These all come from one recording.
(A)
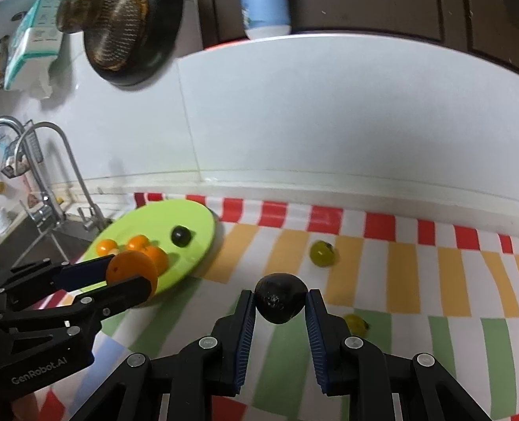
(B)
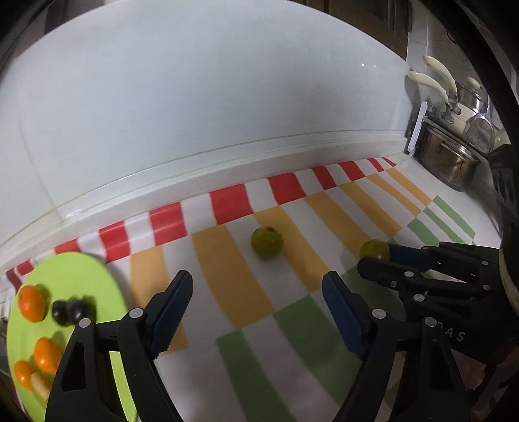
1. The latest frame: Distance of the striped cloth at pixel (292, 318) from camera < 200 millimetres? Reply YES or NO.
YES.
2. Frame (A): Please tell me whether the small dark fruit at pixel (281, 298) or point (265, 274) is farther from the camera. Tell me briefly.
Point (265, 274).
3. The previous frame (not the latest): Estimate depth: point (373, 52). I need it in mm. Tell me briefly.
Looks like 209 millimetres.
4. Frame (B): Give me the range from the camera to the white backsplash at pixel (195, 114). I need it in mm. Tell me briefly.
Roughly 170 millimetres.
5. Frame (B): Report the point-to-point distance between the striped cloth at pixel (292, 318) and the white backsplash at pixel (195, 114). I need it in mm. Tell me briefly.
202 millimetres or so.
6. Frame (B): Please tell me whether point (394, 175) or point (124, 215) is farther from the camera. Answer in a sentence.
Point (394, 175), it's more distant.
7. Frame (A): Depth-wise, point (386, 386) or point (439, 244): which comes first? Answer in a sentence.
Pretty sure it's point (386, 386).
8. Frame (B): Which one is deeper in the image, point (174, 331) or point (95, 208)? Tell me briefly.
Looks like point (95, 208).
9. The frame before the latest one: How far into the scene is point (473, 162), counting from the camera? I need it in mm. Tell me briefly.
Close to 220 millimetres.
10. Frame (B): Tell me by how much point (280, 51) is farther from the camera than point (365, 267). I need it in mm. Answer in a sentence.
That's about 25 millimetres.
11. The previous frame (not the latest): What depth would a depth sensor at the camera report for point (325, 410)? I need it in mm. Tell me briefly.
Roughly 129 millimetres from the viewpoint.
